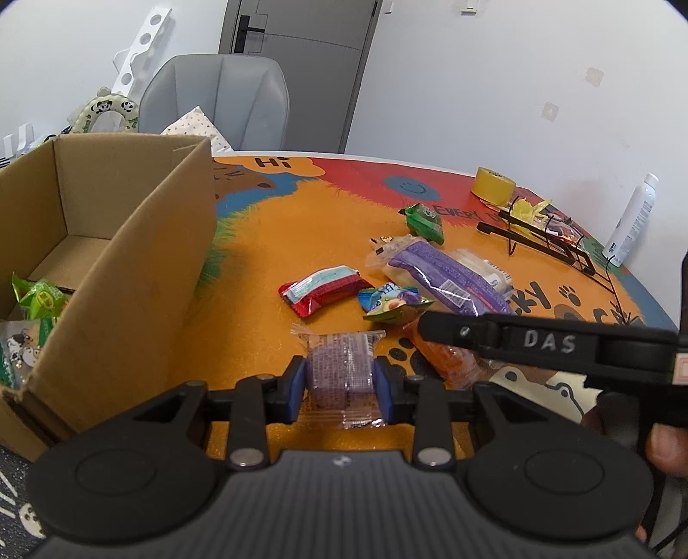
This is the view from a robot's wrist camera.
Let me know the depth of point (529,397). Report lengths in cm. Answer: 20.9
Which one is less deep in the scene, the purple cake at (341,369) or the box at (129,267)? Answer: box
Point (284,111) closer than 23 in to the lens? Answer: No
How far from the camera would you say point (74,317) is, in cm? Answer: 6.8
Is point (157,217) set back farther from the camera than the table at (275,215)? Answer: No
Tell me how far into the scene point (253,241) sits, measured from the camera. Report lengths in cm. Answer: 28.7
